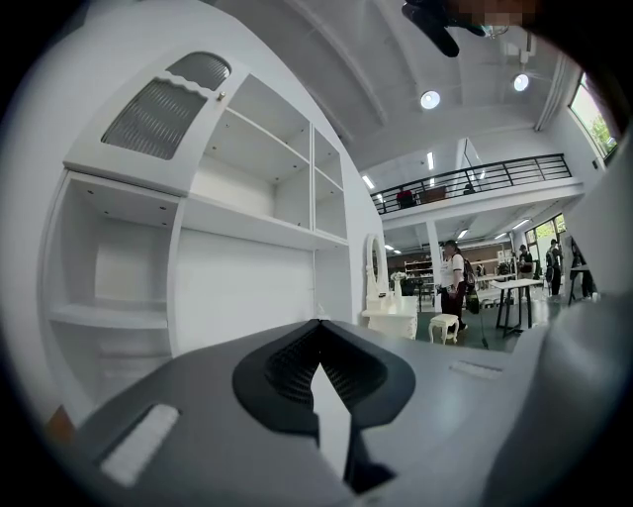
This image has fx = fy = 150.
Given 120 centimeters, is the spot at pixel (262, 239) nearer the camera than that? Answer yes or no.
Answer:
Yes.
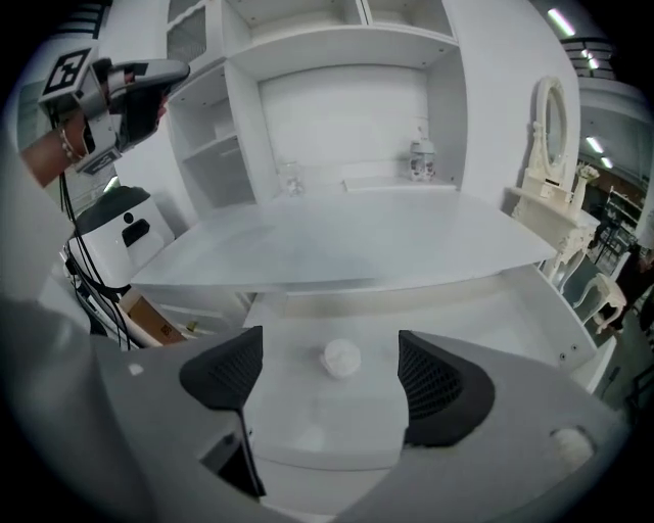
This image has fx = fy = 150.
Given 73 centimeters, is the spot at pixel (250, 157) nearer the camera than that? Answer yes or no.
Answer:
Yes.
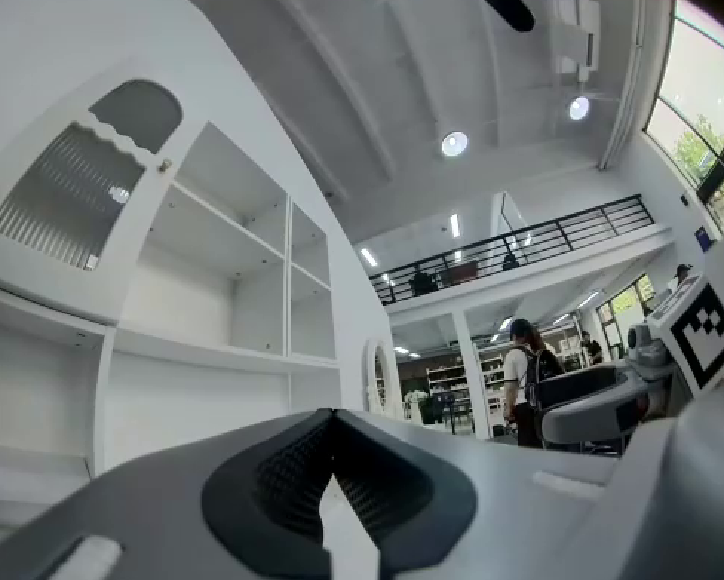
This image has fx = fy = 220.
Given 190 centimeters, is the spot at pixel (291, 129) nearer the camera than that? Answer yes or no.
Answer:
No.
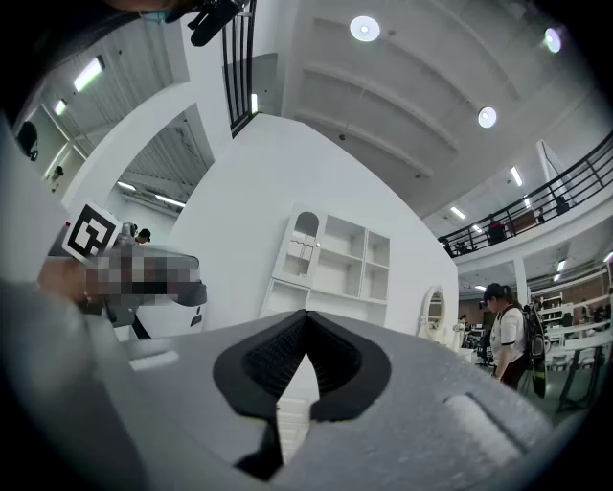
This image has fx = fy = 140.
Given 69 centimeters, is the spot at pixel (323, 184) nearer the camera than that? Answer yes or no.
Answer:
No.
